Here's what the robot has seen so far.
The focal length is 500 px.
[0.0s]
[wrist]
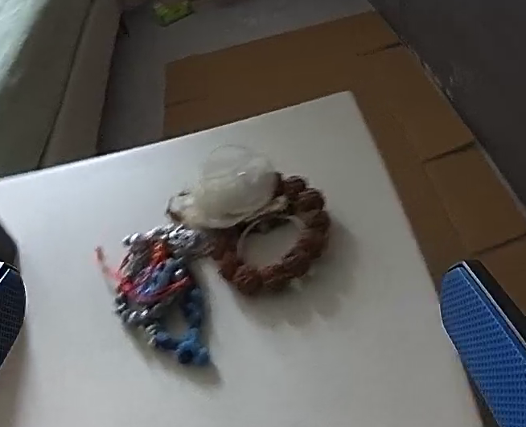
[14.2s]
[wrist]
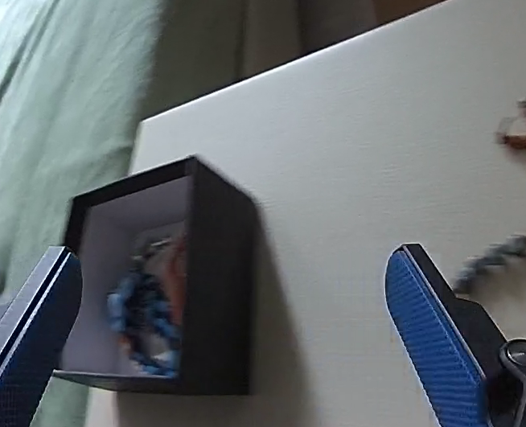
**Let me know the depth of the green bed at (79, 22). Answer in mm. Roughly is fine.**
589mm

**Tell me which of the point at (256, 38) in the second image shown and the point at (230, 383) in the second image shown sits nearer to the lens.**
the point at (230, 383) in the second image shown

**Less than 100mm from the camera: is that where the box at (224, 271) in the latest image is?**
no

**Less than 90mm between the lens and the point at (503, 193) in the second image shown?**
no

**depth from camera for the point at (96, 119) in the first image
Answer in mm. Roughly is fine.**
1104mm

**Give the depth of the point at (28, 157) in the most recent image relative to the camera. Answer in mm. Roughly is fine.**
497mm

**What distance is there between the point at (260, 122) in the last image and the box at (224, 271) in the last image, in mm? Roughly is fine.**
113mm

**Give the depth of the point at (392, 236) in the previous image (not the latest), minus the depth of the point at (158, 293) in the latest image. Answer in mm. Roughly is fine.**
50mm

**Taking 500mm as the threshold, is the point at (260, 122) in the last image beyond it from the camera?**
no

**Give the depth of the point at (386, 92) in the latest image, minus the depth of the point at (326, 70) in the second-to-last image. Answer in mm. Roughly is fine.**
-975mm

